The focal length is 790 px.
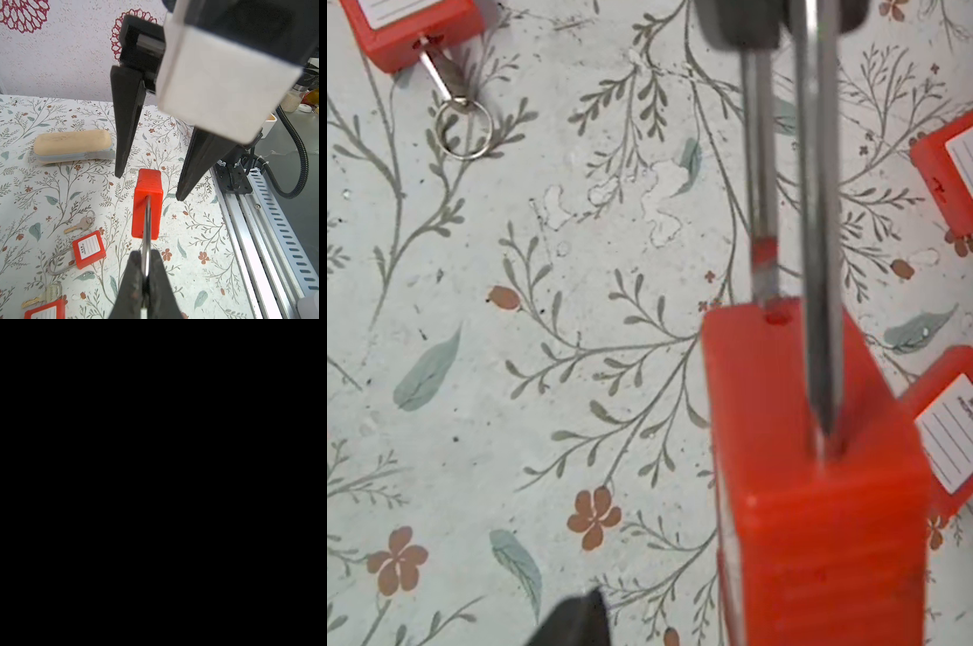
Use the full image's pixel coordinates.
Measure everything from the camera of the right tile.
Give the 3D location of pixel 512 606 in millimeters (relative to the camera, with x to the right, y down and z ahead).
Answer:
(-42, 86, 297)

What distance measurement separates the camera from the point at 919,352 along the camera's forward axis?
294mm

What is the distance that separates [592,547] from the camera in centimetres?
29.6

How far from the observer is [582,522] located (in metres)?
0.296

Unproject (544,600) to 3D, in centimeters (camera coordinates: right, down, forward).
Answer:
(-3.1, 8.5, 29.7)

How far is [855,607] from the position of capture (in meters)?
0.083

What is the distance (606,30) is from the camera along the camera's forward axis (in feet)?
0.979

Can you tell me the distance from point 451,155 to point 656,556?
0.151 meters

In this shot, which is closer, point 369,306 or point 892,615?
point 892,615

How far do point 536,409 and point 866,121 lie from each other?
0.158 metres

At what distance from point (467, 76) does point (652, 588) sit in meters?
0.184

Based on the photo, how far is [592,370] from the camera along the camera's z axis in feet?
0.973

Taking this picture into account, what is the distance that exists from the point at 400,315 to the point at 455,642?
103 mm

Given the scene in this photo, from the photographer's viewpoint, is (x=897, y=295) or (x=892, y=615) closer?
(x=892, y=615)

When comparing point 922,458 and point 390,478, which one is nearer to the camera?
point 922,458

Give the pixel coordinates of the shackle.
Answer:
[819,98]

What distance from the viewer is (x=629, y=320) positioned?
11.66 inches

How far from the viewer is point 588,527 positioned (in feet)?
0.971
